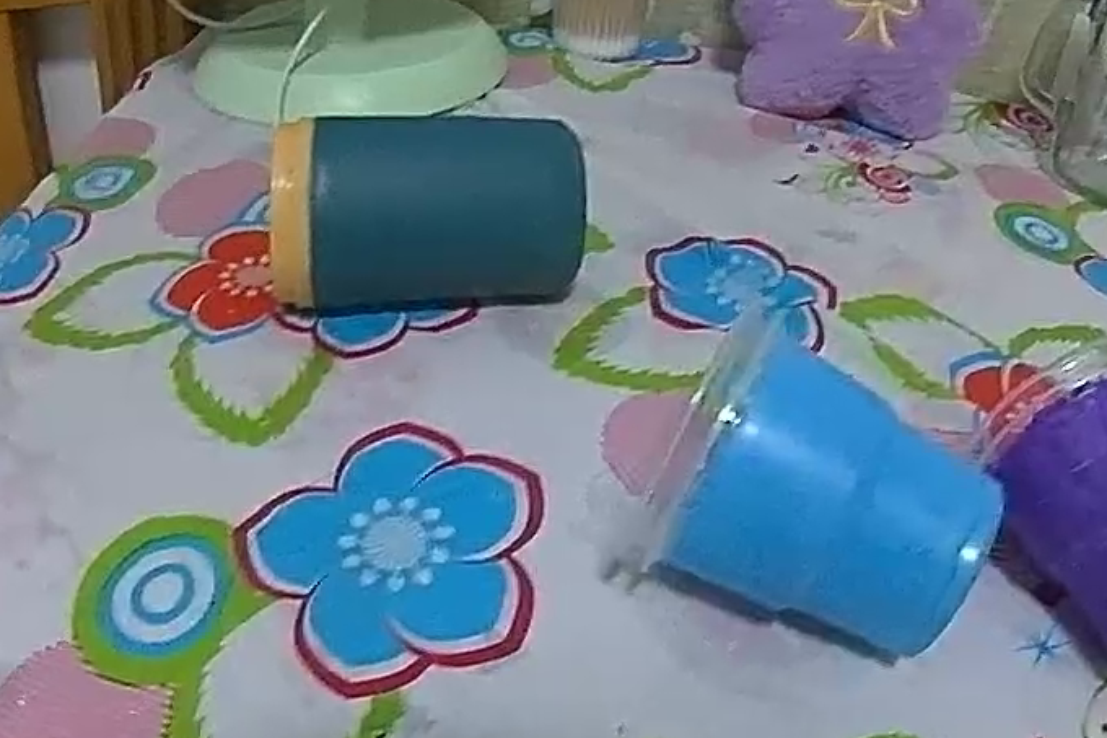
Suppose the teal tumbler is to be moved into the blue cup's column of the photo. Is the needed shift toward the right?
yes
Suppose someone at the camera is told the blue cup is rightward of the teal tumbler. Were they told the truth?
yes
